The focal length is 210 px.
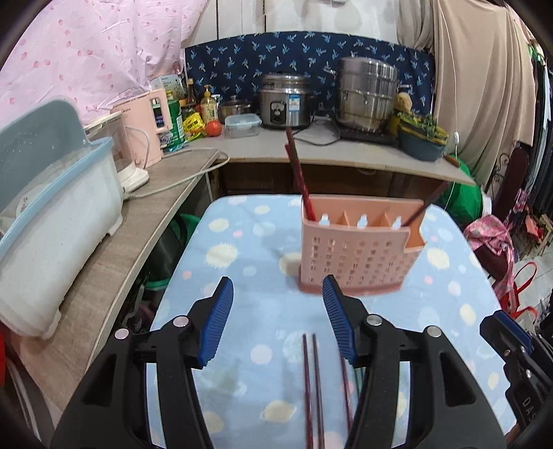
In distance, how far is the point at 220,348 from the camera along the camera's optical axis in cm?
25.9

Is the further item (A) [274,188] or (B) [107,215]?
(A) [274,188]

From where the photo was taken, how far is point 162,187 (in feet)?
1.571

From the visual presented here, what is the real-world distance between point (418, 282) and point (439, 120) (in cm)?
109.0

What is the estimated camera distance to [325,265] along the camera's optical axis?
0.283 metres

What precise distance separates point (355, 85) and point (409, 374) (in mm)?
903

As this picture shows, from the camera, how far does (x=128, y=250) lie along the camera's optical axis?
0.316 metres

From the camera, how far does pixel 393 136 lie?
78.1 centimetres

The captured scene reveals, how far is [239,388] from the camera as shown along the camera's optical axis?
0.213 m

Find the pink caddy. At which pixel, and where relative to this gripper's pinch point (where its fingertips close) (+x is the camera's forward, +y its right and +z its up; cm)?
(356, 252), offset (12.5, 10.1, -0.1)

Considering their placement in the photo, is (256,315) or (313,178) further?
(313,178)

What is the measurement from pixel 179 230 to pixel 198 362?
0.696 meters

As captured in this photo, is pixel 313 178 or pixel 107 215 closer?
pixel 107 215

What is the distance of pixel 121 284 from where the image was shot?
0.850 feet

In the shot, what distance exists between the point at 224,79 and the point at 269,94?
1.406 feet

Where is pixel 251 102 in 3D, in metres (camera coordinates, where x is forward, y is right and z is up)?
(1.009, -0.138, 0.660)

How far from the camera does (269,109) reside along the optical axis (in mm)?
827

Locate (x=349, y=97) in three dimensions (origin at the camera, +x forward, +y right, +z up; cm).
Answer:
(71.2, 29.3, 51.1)
